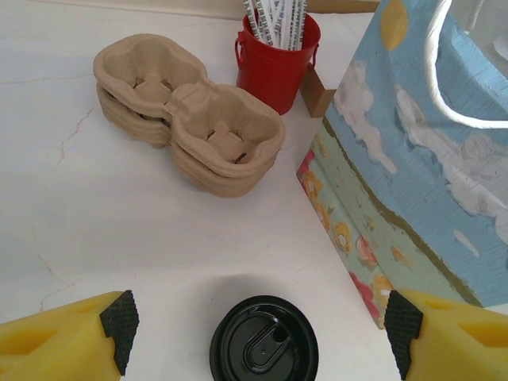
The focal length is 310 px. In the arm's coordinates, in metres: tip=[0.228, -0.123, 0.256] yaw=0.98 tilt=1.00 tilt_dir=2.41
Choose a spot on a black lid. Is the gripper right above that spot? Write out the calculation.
Black lid: pixel (263, 341)
Spot straight below the gripper: (214, 349)
Error right in the image ≈ 0.045 m
Error up in the image ≈ 0.007 m
Image right, in the arm's axes = (cos(yaw), sin(yaw)) = (cos(0.98), sin(0.98)) = (0.557, 0.830)
Image up, in the arm's axes = (-sin(yaw), cos(yaw)) = (-0.830, 0.557)
Move = error right * image right + error up * image up = 0.045 * (0.557, 0.830) + 0.007 * (-0.830, 0.557) = (0.019, 0.041) m
Target = tip + move = (0.228, -0.123) + (0.019, 0.041) = (0.247, -0.082) m
Length of the move = sqrt(0.019^2 + 0.041^2) = 0.045 m
Lined up (within 0.02 m)? 0.045 >= 0.02, so no
